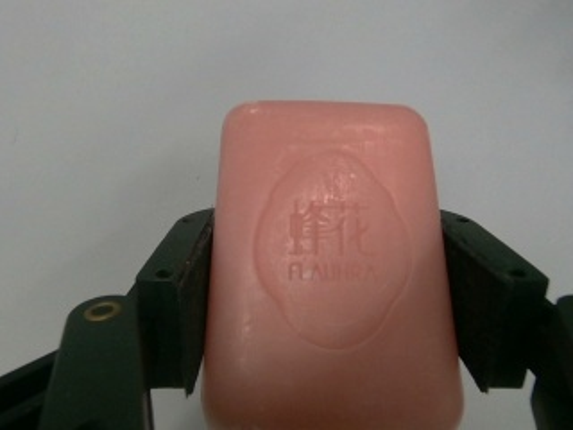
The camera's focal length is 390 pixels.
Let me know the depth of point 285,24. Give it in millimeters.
approximately 190 millimeters

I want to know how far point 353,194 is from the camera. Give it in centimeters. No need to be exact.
approximately 8 centimeters

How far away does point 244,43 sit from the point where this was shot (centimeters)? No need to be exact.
approximately 18 centimeters

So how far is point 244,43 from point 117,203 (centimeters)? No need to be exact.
approximately 10 centimeters

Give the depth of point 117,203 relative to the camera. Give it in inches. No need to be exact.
approximately 6 inches

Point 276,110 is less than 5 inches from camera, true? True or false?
true

